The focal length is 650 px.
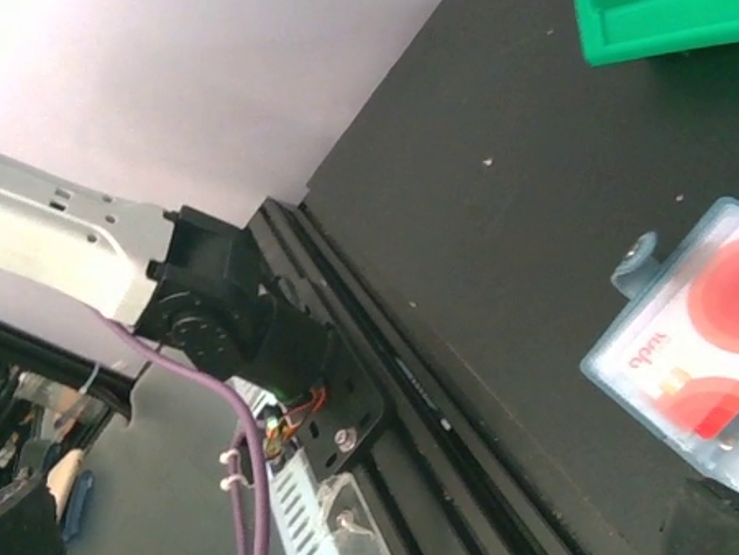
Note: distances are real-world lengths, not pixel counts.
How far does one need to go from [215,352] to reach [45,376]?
418 millimetres

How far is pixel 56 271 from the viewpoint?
1.174 ft

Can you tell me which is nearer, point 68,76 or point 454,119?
point 454,119

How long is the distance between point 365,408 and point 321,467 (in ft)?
0.162

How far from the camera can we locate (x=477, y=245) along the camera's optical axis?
0.422 meters

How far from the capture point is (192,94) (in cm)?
66.9

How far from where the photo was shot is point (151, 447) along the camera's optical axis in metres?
0.642

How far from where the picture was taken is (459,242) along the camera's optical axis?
43.8 centimetres

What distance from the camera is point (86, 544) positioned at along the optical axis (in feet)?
2.140

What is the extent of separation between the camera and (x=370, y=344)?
17.70 inches

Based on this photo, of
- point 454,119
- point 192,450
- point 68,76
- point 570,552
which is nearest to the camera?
point 570,552

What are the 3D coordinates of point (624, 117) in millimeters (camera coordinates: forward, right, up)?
(379, 148, 93)

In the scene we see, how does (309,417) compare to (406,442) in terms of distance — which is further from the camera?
(309,417)

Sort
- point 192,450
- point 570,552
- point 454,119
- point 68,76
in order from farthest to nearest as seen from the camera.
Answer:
point 68,76
point 192,450
point 454,119
point 570,552

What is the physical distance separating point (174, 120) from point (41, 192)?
0.343 meters

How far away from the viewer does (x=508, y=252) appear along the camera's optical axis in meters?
0.397

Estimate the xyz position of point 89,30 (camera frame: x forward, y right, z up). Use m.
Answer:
(0.611, -0.271, 0.239)

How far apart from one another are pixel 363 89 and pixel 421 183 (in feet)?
0.853

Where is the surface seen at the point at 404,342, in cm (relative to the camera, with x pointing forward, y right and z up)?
(43.2, 2.3, -4.4)

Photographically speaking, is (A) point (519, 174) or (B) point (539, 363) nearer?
(B) point (539, 363)

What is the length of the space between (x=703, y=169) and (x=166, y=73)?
0.521 metres

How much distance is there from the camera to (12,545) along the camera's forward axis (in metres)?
0.079

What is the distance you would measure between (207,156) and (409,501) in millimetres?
475
